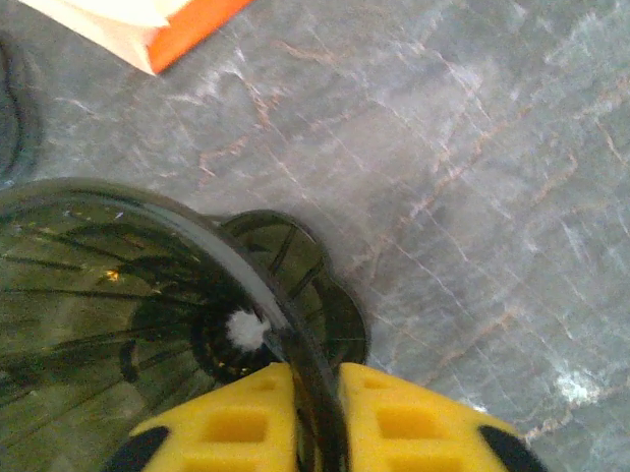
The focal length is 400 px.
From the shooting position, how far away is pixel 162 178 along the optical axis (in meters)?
0.163

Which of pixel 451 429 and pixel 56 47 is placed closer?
pixel 451 429

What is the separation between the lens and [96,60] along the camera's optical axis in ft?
0.548

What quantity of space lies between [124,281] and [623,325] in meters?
0.160

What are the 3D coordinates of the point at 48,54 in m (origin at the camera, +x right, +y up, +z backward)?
(-0.115, 0.078, -0.172)

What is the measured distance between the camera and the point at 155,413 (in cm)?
12.2

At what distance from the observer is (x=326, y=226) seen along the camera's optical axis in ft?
0.491

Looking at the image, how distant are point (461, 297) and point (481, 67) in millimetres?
80

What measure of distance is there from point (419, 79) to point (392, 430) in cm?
11.6

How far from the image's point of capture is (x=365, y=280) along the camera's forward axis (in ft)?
0.483

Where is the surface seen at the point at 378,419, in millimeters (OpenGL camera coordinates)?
(11, -31, -66)

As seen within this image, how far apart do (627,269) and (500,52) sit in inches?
3.31

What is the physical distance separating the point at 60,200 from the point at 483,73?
131 millimetres

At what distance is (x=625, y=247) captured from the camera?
0.421ft

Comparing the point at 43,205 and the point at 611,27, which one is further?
the point at 611,27

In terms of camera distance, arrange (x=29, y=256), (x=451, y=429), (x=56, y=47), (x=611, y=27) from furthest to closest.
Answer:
(x=56, y=47) > (x=611, y=27) > (x=29, y=256) > (x=451, y=429)

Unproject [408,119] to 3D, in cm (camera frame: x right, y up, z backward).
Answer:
(3.3, 4.2, -14.1)

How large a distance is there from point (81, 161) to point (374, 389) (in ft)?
0.521

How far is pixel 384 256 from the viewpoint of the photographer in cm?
14.6

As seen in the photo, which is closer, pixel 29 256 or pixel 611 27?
pixel 29 256

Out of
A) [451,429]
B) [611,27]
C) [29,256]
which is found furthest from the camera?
[611,27]

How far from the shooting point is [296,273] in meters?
0.151

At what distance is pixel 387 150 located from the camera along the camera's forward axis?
143 millimetres
